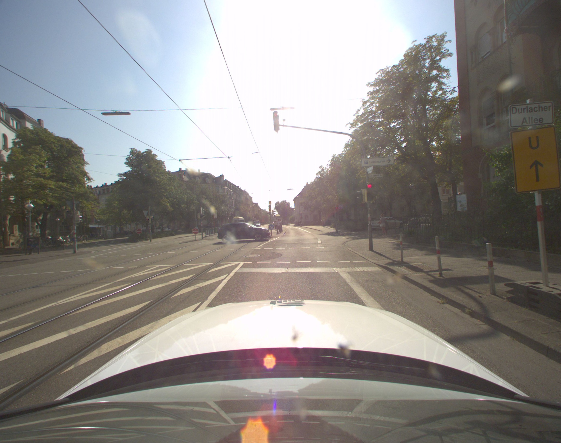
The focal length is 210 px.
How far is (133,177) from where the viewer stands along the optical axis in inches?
1203

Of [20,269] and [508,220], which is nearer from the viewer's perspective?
[508,220]

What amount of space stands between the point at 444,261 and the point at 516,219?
2369 millimetres

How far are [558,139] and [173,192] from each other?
41.0 metres

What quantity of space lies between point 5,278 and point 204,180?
2714 inches

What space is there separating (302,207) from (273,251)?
67762 mm

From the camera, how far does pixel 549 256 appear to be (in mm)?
5028

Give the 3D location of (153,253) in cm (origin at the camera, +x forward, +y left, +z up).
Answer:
(1253, 784, -195)

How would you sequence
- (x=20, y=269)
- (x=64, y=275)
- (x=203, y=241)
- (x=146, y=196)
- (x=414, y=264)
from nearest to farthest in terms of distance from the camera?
(x=414, y=264)
(x=64, y=275)
(x=20, y=269)
(x=203, y=241)
(x=146, y=196)

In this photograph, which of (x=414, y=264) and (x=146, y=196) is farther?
(x=146, y=196)

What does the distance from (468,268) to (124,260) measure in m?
13.6

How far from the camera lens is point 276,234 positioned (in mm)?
24253

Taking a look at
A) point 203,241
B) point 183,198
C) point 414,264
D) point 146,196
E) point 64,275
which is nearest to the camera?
point 414,264

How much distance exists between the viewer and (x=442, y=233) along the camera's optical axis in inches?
342

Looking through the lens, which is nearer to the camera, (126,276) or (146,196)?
(126,276)

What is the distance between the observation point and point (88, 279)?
21.0 feet

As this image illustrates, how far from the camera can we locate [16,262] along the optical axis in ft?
38.5

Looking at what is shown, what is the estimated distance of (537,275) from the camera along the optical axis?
14.5 feet

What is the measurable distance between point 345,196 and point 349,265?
72.5 feet

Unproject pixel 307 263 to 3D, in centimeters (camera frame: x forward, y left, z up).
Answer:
(721, -79, -146)

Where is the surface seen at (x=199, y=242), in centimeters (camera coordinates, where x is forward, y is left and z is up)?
(1920, 778, -197)

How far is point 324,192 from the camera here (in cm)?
2905

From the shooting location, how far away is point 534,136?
3.05 metres
